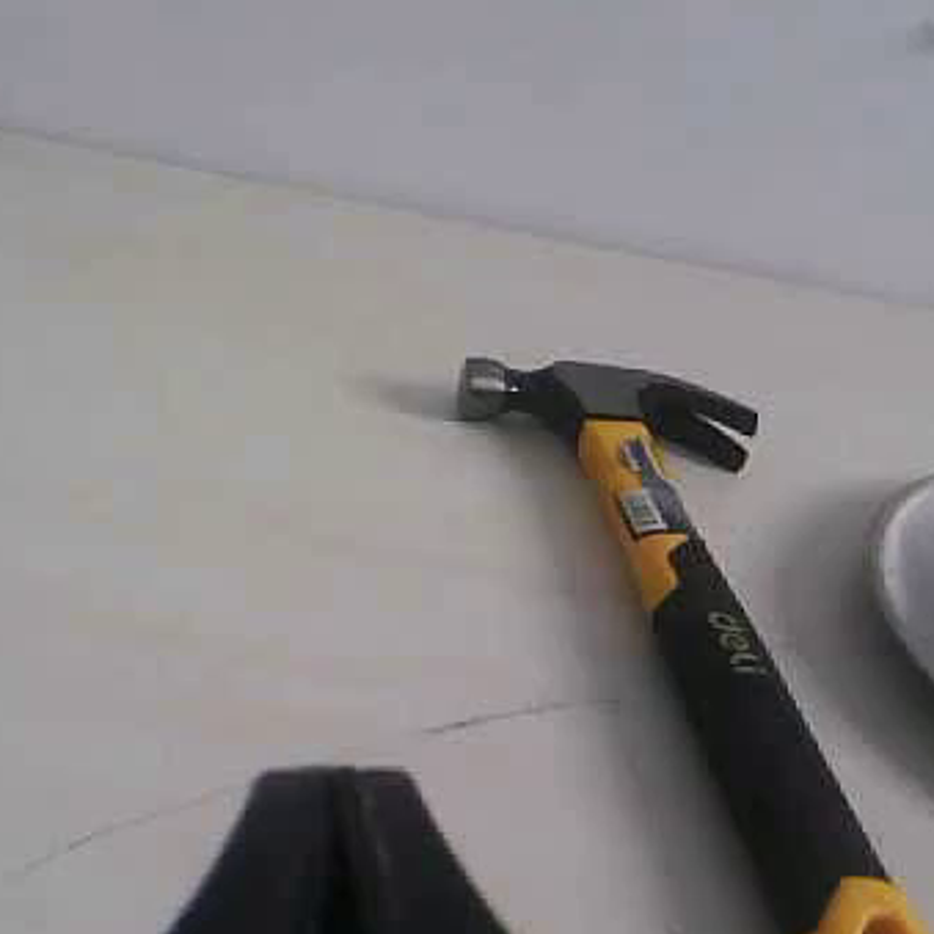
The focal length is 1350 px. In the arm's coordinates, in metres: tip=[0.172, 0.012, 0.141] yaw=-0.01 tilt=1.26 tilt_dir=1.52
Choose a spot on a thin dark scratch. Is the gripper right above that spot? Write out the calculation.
Thin dark scratch: pixel (524, 712)
Going straight down, the gripper lands: below the picture
Error right in the picture ≈ 0.076 m
Error up in the picture ≈ 0.193 m
Picture right, in the arm's axes = (cos(yaw), sin(yaw)) = (cos(-0.01), sin(-0.01)) = (1.000, -0.010)
Picture up, in the arm's axes = (-sin(yaw), cos(yaw)) = (0.010, 1.000)
Move = error right * picture right + error up * picture up = 0.076 * (1.000, -0.010) + 0.193 * (0.010, 1.000) = (0.078, 0.192) m
New position = tip + move = (0.172, 0.012) + (0.078, 0.192) = (0.250, 0.204) m
Distance to move = sqrt(0.078^2 + 0.192^2) = 0.207 m
Lined up (within 0.02 m)? 0.207 >= 0.02, so no
